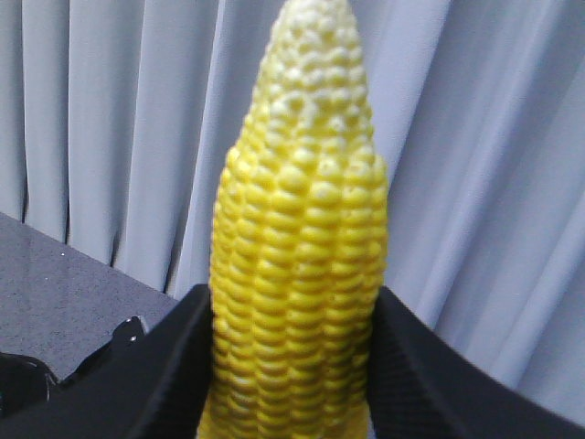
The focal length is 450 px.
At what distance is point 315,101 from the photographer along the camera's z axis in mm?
91

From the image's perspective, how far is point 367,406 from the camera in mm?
106

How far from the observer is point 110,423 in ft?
0.206

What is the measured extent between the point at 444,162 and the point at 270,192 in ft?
1.820

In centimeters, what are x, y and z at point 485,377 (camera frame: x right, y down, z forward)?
(3.3, 3.0, 7.9)

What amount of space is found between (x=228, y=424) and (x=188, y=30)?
63.7 centimetres

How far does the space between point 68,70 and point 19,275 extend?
0.373 m

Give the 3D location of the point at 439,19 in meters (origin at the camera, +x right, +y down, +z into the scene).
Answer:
(0.161, -0.204, 0.513)

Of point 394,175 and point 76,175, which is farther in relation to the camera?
point 76,175

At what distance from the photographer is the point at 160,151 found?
74.5cm

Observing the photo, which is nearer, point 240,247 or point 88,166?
point 240,247

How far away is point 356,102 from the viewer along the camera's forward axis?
9.4 centimetres

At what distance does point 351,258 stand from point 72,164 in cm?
85.6

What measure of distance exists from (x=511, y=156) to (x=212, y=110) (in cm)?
40.8

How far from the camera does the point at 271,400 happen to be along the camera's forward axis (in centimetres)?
6.7

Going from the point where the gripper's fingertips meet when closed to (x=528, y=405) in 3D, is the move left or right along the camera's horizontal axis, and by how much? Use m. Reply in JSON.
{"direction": "right", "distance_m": 0.035}

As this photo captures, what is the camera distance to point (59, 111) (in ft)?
2.637

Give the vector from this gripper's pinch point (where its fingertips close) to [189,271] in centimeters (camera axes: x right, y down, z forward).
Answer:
(-18.5, 9.2, 67.3)

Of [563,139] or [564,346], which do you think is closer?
[563,139]

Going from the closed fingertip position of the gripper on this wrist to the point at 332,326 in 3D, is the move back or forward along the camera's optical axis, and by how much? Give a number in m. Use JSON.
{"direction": "back", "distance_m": 0.025}

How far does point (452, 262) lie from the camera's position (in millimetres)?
611

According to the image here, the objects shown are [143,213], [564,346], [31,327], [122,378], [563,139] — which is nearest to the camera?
[122,378]

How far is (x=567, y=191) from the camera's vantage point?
0.547m

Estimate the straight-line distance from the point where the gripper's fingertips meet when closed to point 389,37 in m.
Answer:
0.493

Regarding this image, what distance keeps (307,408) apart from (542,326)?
600 mm

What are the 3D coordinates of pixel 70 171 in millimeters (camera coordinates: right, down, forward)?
(-415, -56, 843)

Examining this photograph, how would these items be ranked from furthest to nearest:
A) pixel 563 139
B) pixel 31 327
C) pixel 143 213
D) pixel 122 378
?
pixel 143 213 → pixel 31 327 → pixel 563 139 → pixel 122 378
